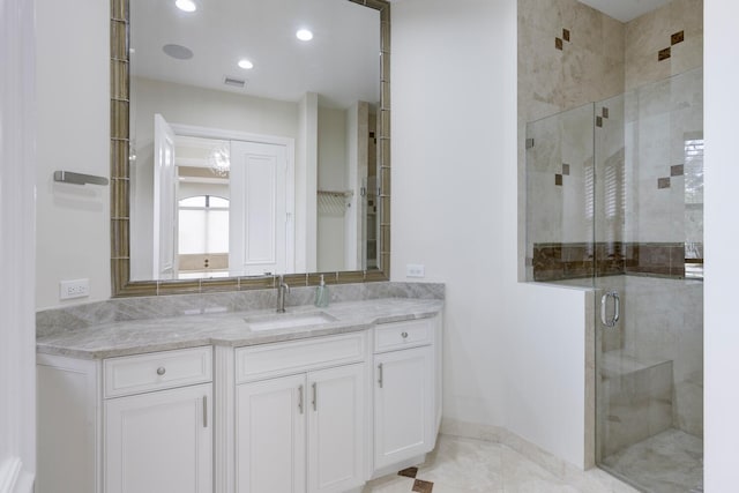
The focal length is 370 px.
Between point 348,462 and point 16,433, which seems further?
point 348,462

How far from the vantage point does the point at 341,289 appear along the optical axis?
96.6 inches

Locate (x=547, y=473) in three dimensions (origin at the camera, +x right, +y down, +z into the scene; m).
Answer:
(1.01, 1.28, 2.11)

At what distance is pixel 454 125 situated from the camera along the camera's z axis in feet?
8.18

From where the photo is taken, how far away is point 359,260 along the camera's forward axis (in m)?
2.54

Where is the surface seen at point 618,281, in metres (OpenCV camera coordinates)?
(1.49, 0.21, 2.24)

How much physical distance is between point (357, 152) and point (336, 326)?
49.8 inches

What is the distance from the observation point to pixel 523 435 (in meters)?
2.30

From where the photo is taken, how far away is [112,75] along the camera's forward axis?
6.02ft

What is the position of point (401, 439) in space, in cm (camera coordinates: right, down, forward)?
(17, 105, 203)

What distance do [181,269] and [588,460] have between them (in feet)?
7.96

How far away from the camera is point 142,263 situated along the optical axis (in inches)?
75.9

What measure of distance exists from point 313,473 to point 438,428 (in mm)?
920

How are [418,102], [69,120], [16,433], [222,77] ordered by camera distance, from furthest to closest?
[418,102] → [222,77] → [69,120] → [16,433]

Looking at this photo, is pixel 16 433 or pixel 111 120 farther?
pixel 111 120

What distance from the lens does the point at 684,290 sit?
217 cm

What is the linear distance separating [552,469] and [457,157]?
1.94 meters

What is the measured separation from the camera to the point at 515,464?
220cm

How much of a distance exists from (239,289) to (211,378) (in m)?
0.64

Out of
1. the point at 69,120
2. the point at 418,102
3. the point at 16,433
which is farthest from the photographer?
the point at 418,102

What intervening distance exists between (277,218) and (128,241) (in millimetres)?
788

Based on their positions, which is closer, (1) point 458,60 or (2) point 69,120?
(2) point 69,120

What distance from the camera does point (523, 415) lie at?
231cm
